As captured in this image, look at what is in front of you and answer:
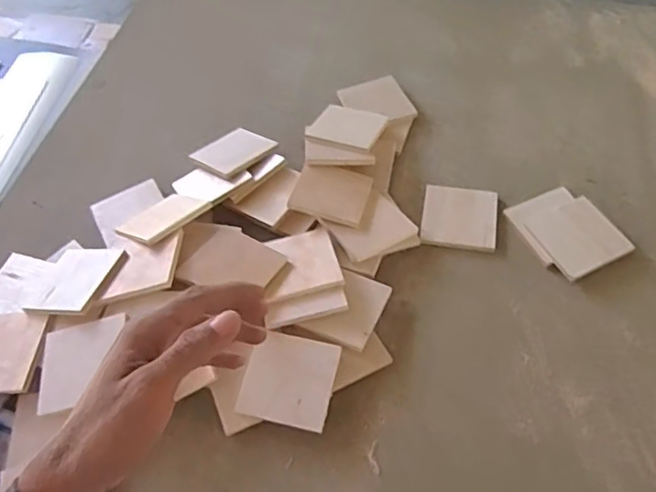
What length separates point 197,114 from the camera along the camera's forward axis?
97.8 centimetres

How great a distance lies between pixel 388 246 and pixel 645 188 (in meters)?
0.389

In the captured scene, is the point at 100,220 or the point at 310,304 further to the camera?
the point at 100,220

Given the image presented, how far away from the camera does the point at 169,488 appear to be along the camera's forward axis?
0.639 metres

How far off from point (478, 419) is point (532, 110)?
0.491 meters

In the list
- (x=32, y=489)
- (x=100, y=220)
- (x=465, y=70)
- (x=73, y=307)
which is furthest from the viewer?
(x=465, y=70)

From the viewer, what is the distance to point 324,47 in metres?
1.053

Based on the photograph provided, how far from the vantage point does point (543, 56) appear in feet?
3.206

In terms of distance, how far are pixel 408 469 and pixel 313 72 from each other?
0.671 meters

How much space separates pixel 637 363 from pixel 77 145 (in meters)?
0.845

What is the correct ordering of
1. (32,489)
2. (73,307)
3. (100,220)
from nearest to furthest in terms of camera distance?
(32,489) → (73,307) → (100,220)

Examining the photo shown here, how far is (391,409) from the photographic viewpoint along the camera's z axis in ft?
2.230

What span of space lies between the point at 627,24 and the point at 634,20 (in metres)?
0.016

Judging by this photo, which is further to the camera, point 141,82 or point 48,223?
point 141,82

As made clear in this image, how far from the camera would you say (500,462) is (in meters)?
0.641

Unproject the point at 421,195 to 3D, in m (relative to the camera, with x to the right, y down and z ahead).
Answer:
(0.133, -0.072, 0.839)

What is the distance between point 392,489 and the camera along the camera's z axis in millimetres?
631

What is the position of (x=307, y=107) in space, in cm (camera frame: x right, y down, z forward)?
(-3.4, -22.9, 97.6)

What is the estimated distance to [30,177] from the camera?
0.894 m

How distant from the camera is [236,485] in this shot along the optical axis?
2.107ft

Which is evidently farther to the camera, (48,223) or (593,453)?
(48,223)

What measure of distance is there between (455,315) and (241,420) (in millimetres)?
290

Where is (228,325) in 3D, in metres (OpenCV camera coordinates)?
(-0.061, 0.049, 0.364)
